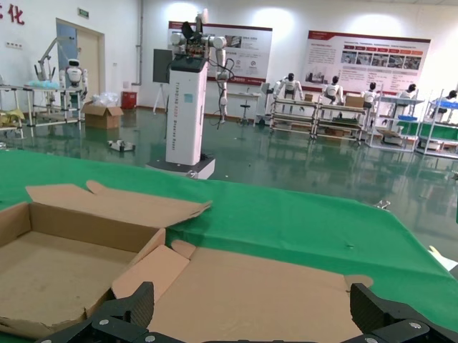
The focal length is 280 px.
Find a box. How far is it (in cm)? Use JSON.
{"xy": [101, 117], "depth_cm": 515.2}
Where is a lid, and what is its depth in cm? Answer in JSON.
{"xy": [158, 212], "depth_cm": 55.6}
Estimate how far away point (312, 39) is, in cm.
619.0
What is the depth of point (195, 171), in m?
2.617
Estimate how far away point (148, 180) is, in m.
0.777
